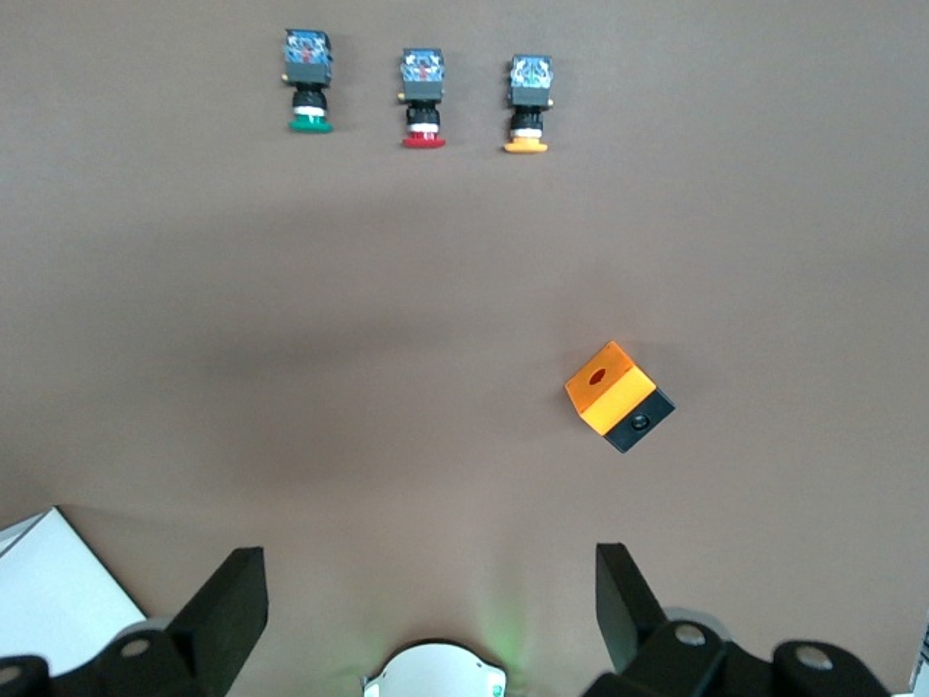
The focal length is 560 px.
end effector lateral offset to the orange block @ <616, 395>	6.1 in to the right
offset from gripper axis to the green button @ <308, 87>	4.8 in to the left, then 9.7 in up
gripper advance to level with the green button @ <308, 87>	13.7 in
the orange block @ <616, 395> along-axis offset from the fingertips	14.6 in
